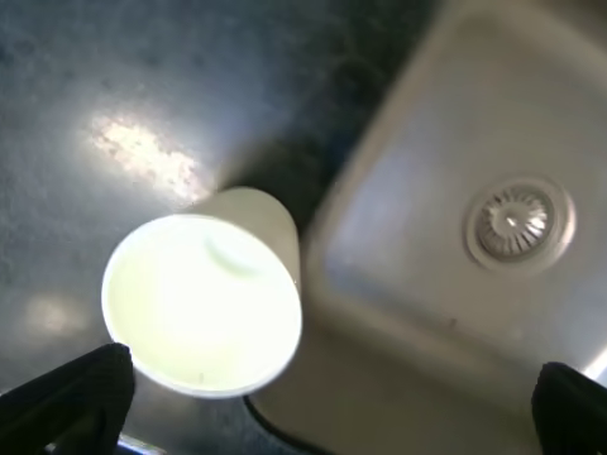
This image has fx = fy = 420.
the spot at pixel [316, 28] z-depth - 0.200 m
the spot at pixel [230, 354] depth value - 0.173 m
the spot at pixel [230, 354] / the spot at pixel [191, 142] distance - 0.113 m
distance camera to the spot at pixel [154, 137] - 0.224 m
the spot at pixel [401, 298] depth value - 0.250 m
